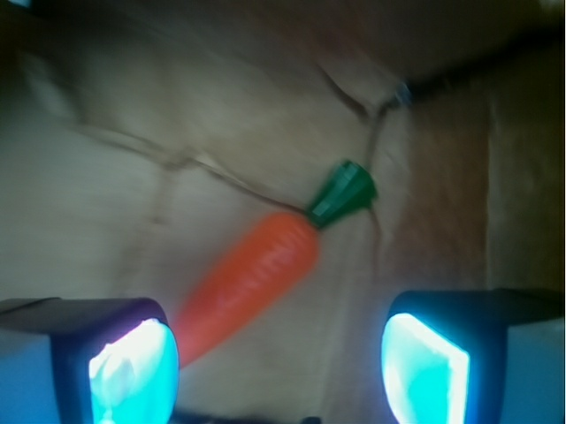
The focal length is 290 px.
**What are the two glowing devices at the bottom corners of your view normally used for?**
Gripping and picking up objects

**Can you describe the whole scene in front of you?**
An orange toy-like carrot with a green top lies diagonally on a dim, pale brown surface marked with irregular lines. My two gripper fingers show at the bottom left and right, glowing bright cyan with a hint of purple. The edges of the view are dark and blurry, with a thin dark object at the upper right.

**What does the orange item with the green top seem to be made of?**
Smooth plastic, most likely

**What's the depth to the surface at (101, 157)? [centimetres] Return JSON.**
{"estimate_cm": 11.8}

